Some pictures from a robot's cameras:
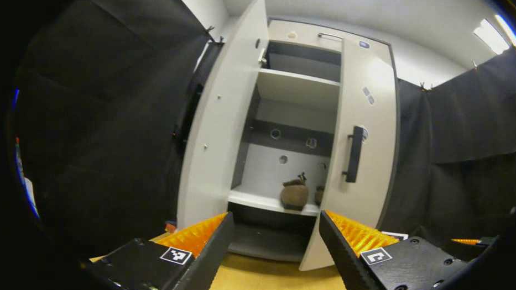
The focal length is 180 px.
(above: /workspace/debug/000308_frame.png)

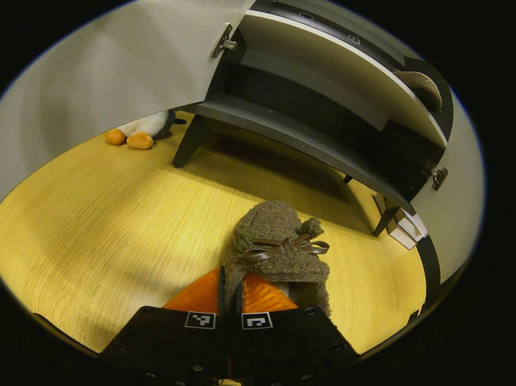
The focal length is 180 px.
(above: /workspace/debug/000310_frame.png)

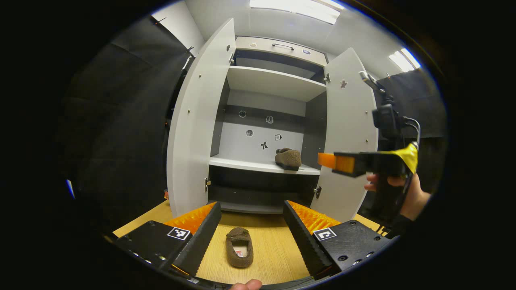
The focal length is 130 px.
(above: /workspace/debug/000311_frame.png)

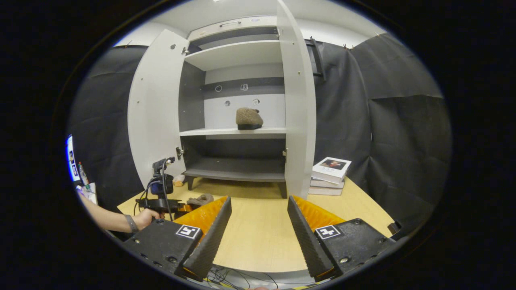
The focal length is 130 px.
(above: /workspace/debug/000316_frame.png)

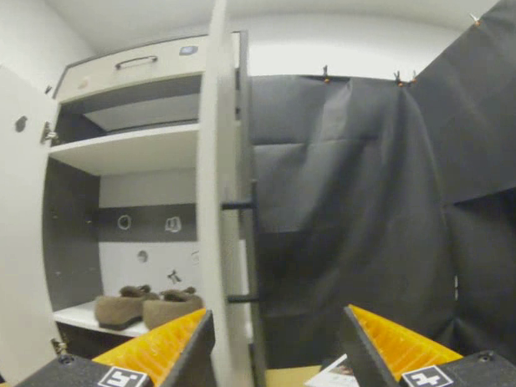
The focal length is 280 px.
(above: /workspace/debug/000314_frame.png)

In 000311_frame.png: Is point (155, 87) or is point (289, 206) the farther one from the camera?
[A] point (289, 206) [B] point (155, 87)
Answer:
[B]
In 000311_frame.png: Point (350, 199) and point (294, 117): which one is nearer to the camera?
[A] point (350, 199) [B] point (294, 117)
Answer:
[A]
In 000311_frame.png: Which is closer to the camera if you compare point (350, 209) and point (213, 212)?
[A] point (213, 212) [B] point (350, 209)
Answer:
[A]
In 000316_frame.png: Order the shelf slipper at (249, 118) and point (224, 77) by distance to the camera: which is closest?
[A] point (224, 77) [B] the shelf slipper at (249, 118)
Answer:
[B]
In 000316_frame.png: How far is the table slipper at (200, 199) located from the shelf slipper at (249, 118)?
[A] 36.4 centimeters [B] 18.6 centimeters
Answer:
[A]
